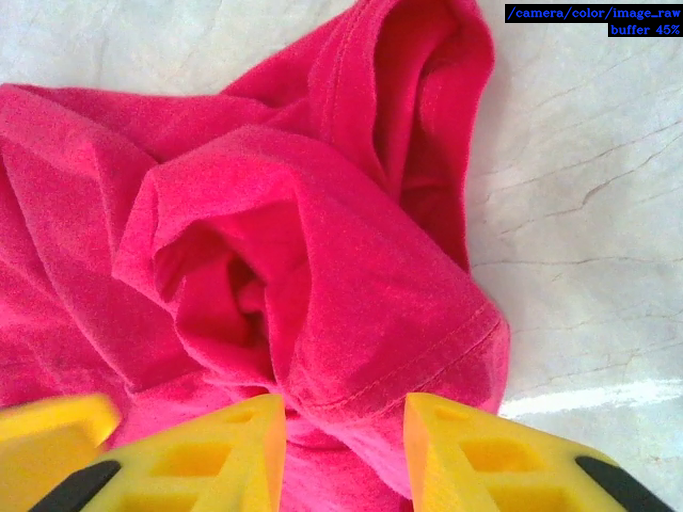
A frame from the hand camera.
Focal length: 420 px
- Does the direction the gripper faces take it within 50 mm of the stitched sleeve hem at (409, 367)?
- Yes.
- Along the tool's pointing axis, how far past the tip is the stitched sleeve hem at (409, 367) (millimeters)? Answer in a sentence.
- The axial distance from the jaws to the stitched sleeve hem at (409, 367) is 30 mm.
